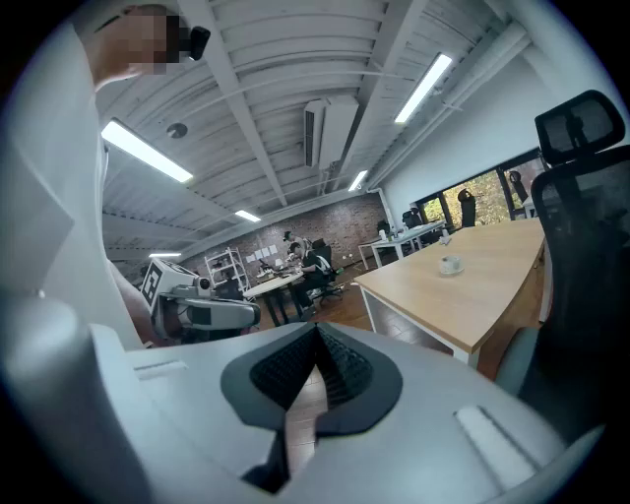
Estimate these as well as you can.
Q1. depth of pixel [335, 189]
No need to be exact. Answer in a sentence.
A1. From the viewpoint of this photo, pixel [335, 189] is 4.4m away.

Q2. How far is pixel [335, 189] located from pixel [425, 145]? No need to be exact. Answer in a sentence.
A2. The Euclidean distance from pixel [335, 189] to pixel [425, 145] measures 2.7m.

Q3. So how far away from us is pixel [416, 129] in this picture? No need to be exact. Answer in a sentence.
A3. From where the picture was taken, pixel [416, 129] is about 2.0m away.

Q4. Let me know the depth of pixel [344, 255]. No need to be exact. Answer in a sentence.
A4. Pixel [344, 255] is at a depth of 4.7m.

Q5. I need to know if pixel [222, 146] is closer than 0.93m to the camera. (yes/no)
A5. no

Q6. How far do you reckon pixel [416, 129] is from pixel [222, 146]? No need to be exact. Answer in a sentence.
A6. Taking depth into account, pixel [416, 129] and pixel [222, 146] are 3.3m apart.

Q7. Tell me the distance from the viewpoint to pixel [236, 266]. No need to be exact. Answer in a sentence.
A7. The estimated depth of pixel [236, 266] from the camera is 4.5m.

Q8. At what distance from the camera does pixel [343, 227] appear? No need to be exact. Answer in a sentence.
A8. Pixel [343, 227] is at a depth of 4.6m.

